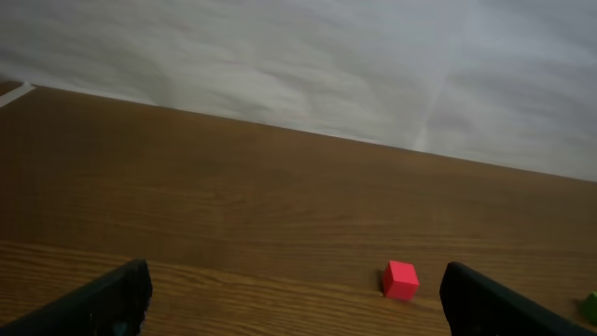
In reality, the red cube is 3.5cm wide.
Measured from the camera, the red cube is 29.9cm away.
